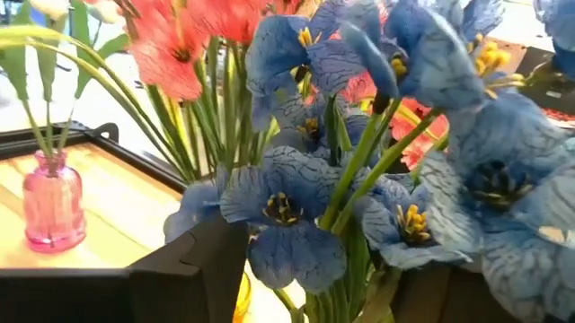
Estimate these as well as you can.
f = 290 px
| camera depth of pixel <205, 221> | 0.080 metres. |
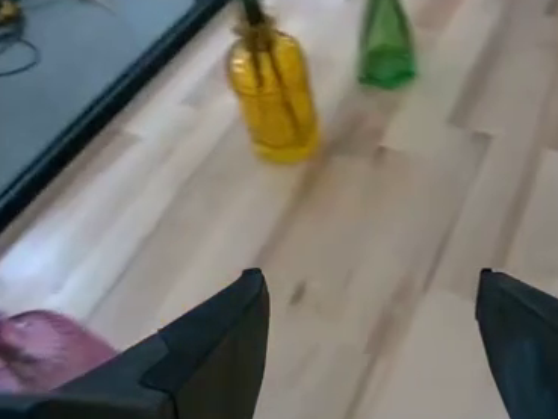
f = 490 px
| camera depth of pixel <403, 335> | 0.325 metres. |
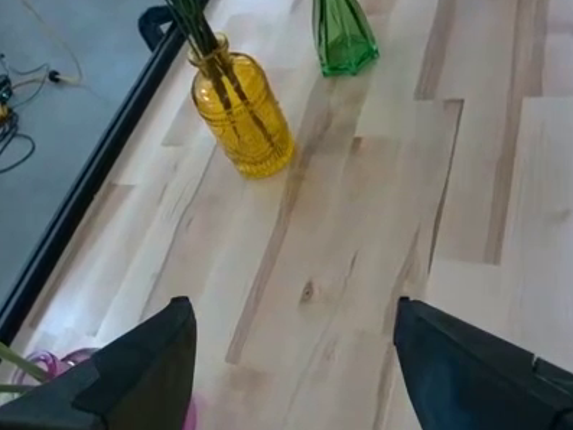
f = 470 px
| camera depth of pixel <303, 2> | 0.578 metres. |
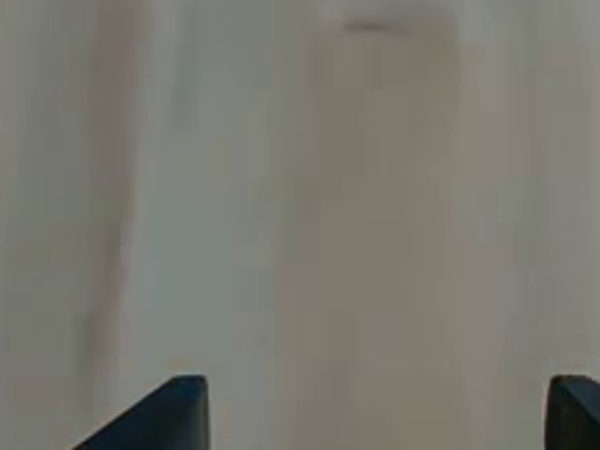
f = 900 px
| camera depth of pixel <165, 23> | 0.261 metres. |
